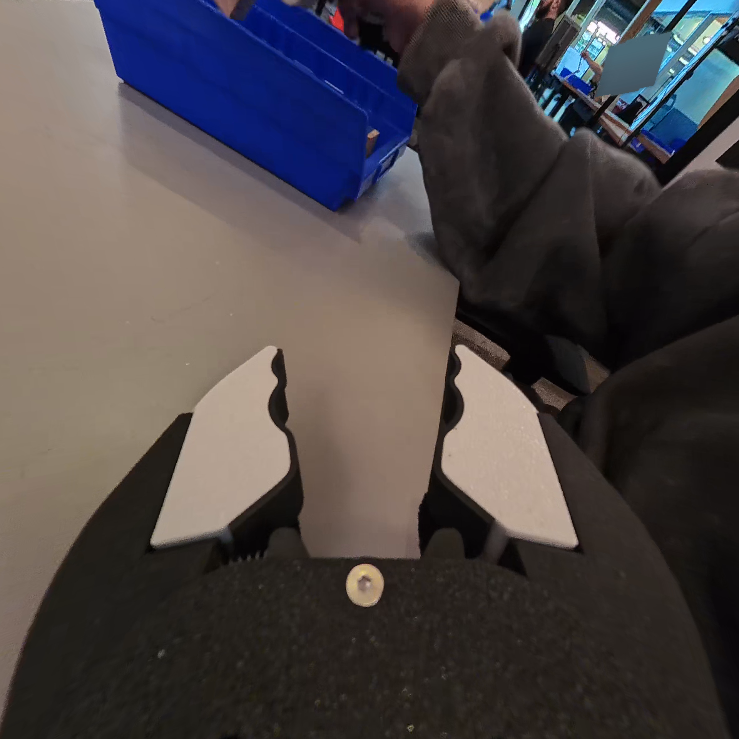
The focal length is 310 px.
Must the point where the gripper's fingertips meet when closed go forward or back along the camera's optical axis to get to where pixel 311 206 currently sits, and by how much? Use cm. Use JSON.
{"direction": "forward", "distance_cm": 20.0}

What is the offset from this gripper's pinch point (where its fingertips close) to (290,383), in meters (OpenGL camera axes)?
(-0.054, -0.020, -0.073)

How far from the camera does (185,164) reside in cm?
29.8

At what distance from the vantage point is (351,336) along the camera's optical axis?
26.2 cm

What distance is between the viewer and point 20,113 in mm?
251

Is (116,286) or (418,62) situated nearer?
(116,286)

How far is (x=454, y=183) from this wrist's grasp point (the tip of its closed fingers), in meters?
0.276

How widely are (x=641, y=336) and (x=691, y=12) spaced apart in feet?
21.715

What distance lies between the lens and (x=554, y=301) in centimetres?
34.0

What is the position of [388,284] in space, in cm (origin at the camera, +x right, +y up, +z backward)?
(2.0, 8.8, -32.2)

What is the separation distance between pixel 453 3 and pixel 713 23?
21.012ft

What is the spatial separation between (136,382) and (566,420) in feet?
1.205

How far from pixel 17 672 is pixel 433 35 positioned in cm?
42.5

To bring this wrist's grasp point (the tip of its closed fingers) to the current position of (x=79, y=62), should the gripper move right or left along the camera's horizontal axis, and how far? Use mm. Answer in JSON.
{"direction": "left", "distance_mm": 297}

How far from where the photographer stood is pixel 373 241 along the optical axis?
354 mm

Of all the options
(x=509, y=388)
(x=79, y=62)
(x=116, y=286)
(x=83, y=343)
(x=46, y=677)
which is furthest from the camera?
(x=79, y=62)

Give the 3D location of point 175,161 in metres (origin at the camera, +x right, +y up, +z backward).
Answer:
(-0.184, 0.197, -0.294)

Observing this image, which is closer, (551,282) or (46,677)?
(46,677)

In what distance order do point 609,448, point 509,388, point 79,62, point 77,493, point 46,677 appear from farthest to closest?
point 79,62 > point 609,448 > point 77,493 > point 509,388 > point 46,677

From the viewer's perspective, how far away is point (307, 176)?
0.327 m

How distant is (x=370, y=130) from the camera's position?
0.444m

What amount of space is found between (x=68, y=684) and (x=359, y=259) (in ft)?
1.069

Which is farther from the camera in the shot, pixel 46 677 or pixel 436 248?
pixel 436 248

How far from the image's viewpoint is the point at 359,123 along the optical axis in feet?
0.893

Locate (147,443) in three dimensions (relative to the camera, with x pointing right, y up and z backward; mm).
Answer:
(-117, -39, -164)

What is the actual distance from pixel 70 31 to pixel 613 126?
137.16 inches

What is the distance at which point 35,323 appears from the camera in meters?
0.174
